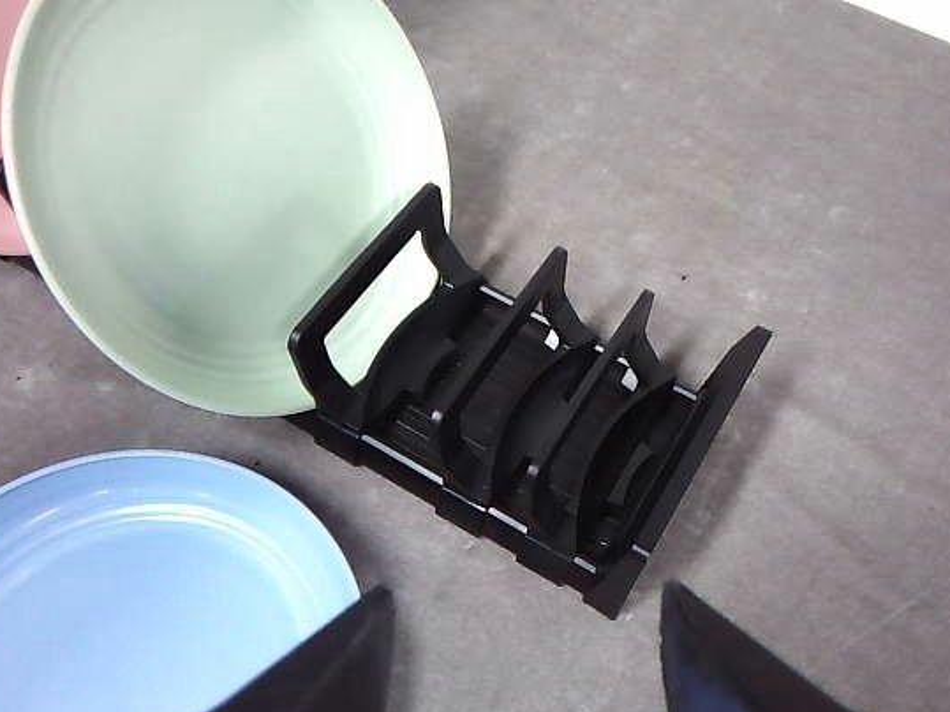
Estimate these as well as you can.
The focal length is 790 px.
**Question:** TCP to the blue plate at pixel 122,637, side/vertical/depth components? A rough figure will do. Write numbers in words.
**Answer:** Left by one hundred sixty-four millimetres / down by one hundred twenty-seven millimetres / forward by one hundred sixty-seven millimetres.

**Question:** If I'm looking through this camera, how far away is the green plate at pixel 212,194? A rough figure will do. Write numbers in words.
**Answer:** Three hundred thirty-six millimetres.

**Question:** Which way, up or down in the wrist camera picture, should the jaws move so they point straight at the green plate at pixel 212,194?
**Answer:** Up.

